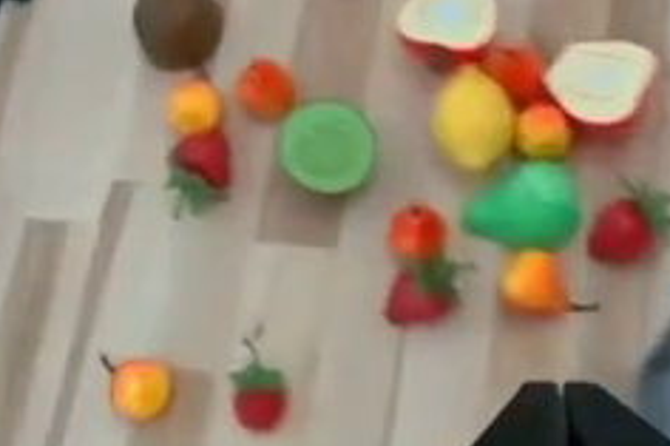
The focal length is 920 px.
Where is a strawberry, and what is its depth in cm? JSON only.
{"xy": [634, 220], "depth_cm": 46.0}
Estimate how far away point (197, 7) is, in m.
0.515
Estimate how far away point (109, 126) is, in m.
0.523
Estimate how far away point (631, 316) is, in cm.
47.1
